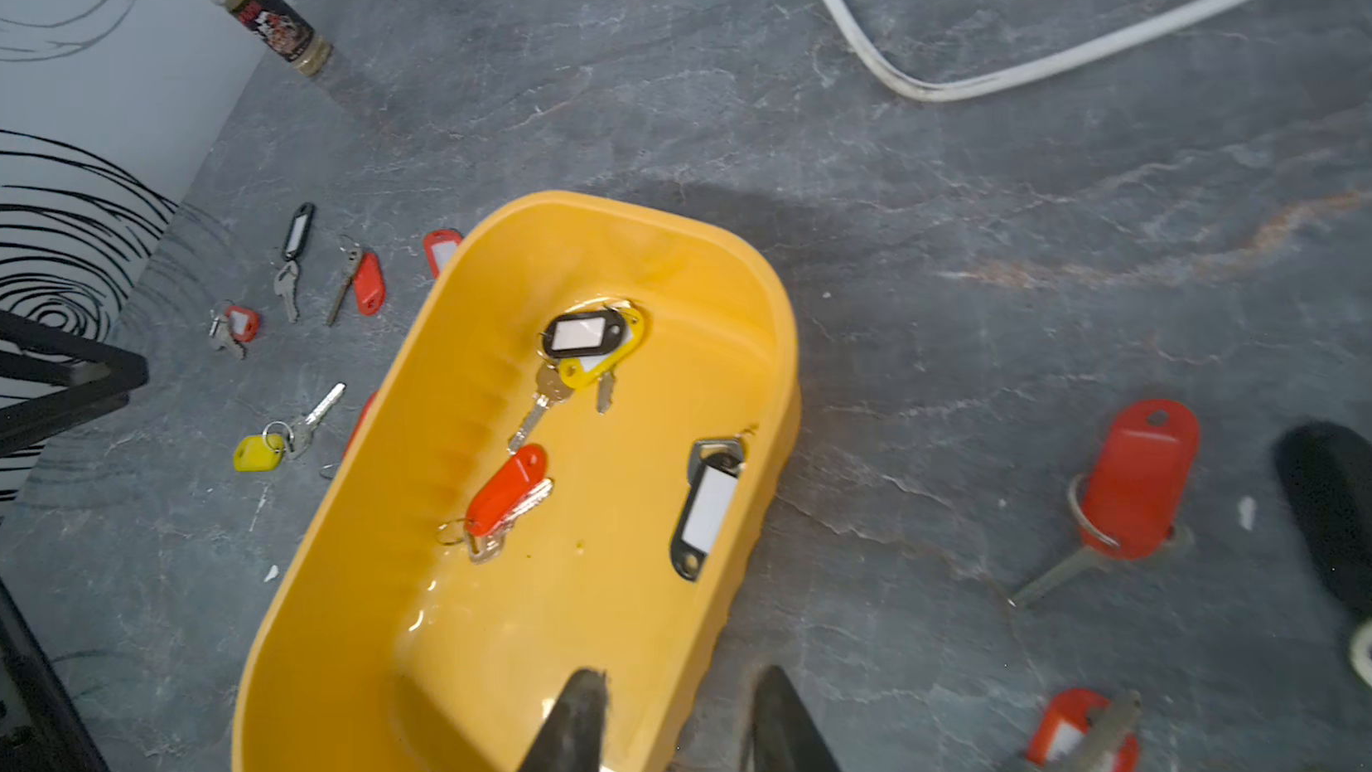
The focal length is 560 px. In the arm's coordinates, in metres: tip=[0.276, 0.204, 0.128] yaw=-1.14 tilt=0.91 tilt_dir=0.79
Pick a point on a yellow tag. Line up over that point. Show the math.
Yellow tag: pixel (579, 371)
Where the gripper would land: (821, 636)
Error right in the image ≈ -0.104 m
Error up in the image ≈ 0.106 m
Image right, in the arm's axes = (cos(yaw), sin(yaw)) = (cos(-1.14), sin(-1.14)) = (0.418, -0.909)
Image up, in the arm's axes = (-sin(yaw), cos(yaw)) = (0.909, 0.418)
Move = error right × image right + error up × image up = -0.104 × (0.418, -0.909) + 0.106 × (0.909, 0.418) = (0.053, 0.139) m
Goal = tip + move = (0.276, 0.204) + (0.053, 0.139) = (0.329, 0.343) m
Distance to move = √(0.053² + 0.139²) = 0.149 m
Lined up already (within 0.02 m)? 0.149 ≥ 0.02, so no
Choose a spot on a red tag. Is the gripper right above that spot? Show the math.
Red tag: pixel (1137, 481)
Where the gripper would land: (821, 636)
Error right in the image ≈ 0.099 m
Error up in the image ≈ 0.044 m
Image right, in the arm's axes = (cos(yaw), sin(yaw)) = (cos(-1.14), sin(-1.14)) = (0.418, -0.909)
Image up, in the arm's axes = (-sin(yaw), cos(yaw)) = (0.909, 0.418)
Move = error right × image right + error up × image up = 0.099 × (0.418, -0.909) + 0.044 × (0.909, 0.418) = (0.081, -0.072) m
Goal = tip + move = (0.276, 0.204) + (0.081, -0.072) = (0.357, 0.132) m
Distance to move = √(0.081² + (-0.072)²) = 0.108 m
Lined up (within 0.02 m)? 0.108 ≥ 0.02, so no
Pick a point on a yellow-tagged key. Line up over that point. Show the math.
Yellow-tagged key: pixel (258, 453)
Where the gripper would land: (821, 636)
Error right in the image ≈ -0.350 m
Error up in the image ≈ 0.089 m
Image right, in the arm's axes = (cos(yaw), sin(yaw)) = (cos(-1.14), sin(-1.14)) = (0.418, -0.909)
Image up, in the arm's axes = (-sin(yaw), cos(yaw)) = (0.909, 0.418)
Move = error right × image right + error up × image up = -0.350 × (0.418, -0.909) + 0.089 × (0.909, 0.418) = (-0.065, 0.355) m
Goal = tip + move = (0.276, 0.204) + (-0.065, 0.355) = (0.211, 0.559) m
Distance to move = √((-0.065)² + 0.355²) = 0.361 m
Lined up already (within 0.02 m)? 0.361 ≥ 0.02, so no
